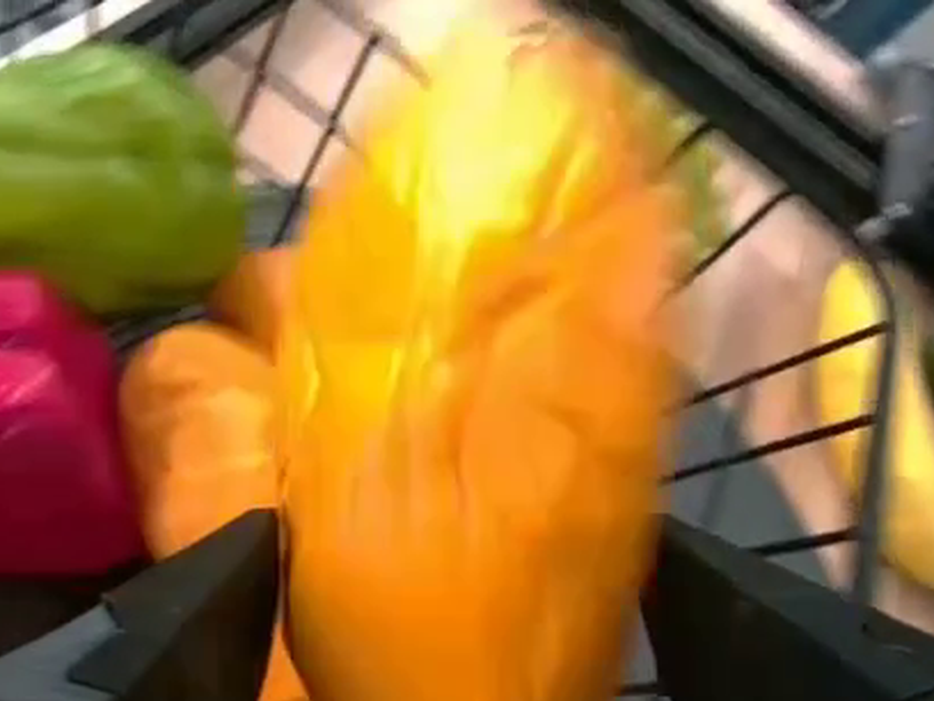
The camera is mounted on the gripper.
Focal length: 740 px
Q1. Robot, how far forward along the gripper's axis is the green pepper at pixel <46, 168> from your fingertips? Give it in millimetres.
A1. About 62 mm.

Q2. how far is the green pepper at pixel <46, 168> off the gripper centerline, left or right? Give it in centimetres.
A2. Left: 8.4 cm.

